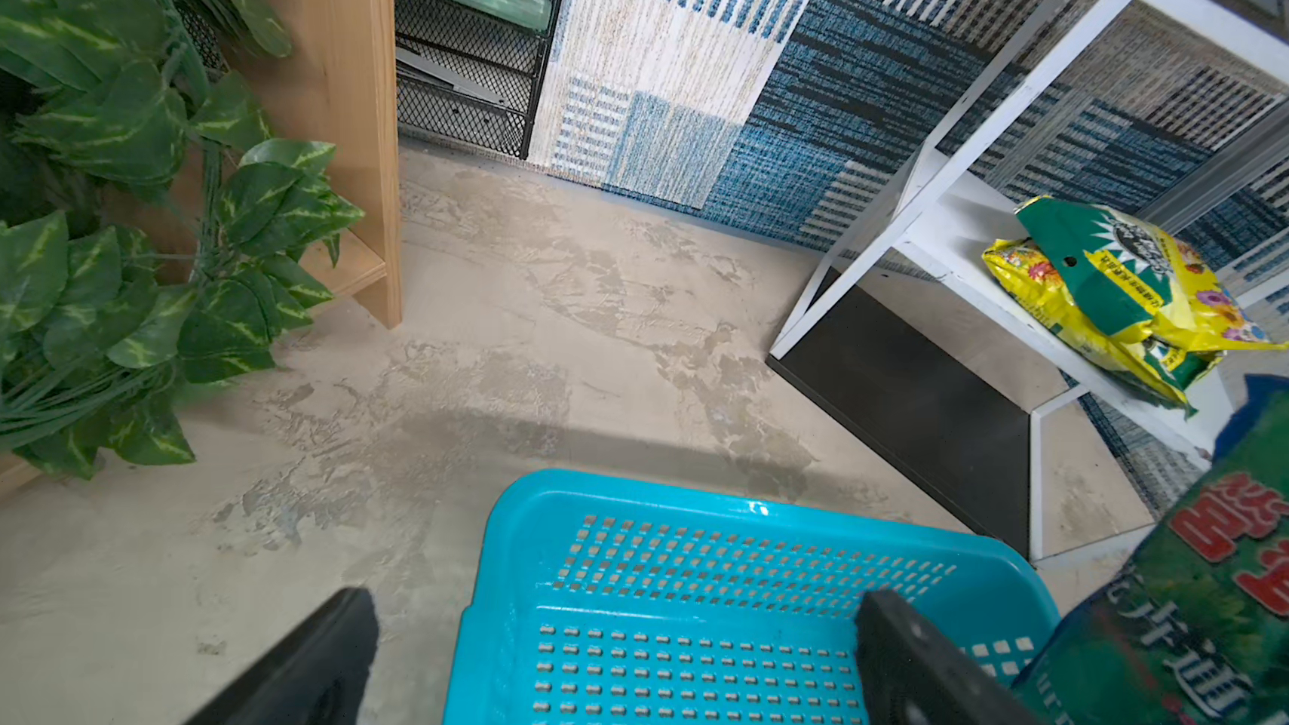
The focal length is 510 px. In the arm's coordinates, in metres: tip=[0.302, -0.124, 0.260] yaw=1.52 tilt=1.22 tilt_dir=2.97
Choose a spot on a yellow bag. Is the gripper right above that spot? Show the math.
Yellow bag: at (1150, 366)
Spot straight below the gripper: (496, 718)
Gap right in the picture ≈ 0.373 m
Gap up in the picture ≈ 0.175 m
Picture right, in the arm's axes = (cos(yaw), sin(yaw)) = (cos(1.52), sin(1.52)) = (0.051, 0.999)
Picture up, in the arm's axes = (-sin(yaw), cos(yaw)) = (-0.999, 0.051)
Move = gap right × picture right + gap up × picture up = 0.373 × (0.051, 0.999) + 0.175 × (-0.999, 0.051) = (-0.156, 0.382) m
New position = tip + move = (0.302, -0.124) + (-0.156, 0.382) = (0.146, 0.258) m
Distance to move = √((-0.156)² + 0.382²) = 0.413 m
Lined up (within 0.02 m)? 0.413 ≥ 0.02, so no
